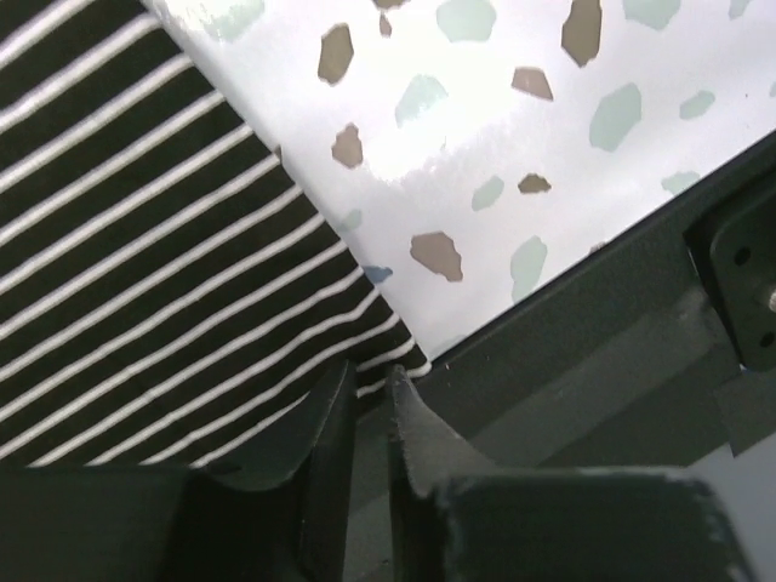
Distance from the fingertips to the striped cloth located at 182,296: 0.06 m.
